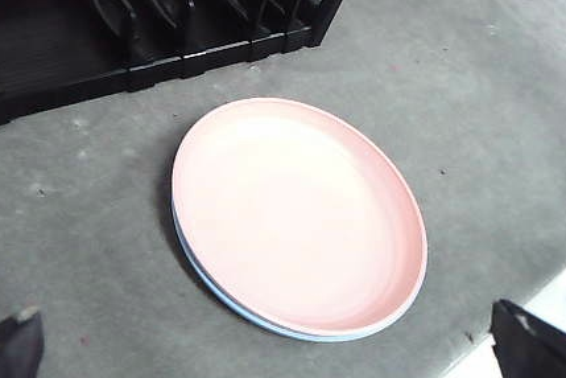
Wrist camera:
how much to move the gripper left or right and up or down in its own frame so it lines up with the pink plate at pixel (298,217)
It's 2.3 centimetres to the right and 12.0 centimetres down.

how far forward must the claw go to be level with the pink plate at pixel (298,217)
31.9 centimetres from the fingertips.

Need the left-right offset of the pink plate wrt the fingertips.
Close to 2.3 centimetres to the right.

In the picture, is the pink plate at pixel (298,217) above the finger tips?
Yes.

